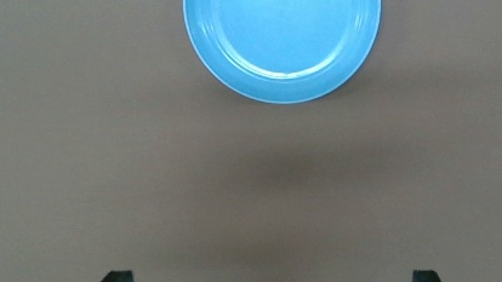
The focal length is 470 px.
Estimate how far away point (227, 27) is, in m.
0.489
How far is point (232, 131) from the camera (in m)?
0.524
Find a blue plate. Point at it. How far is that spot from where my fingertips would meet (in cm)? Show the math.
Where the fingertips would meet: pixel (274, 280), depth ≈ 16.4 cm
Blue plate: pixel (283, 4), depth ≈ 48.4 cm
Ahead = object depth - fingertip depth = 48.4 - 16.4 = 32.0 cm
Right of the fingertips ≈ -1.2 cm
Down from the fingertips ≈ -16.4 cm
Straight-line distance = √(ahead² + right² + down²) = √(32.0² + (-1.2)² + (-16.4)²) = 36.0 cm
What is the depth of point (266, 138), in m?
0.525
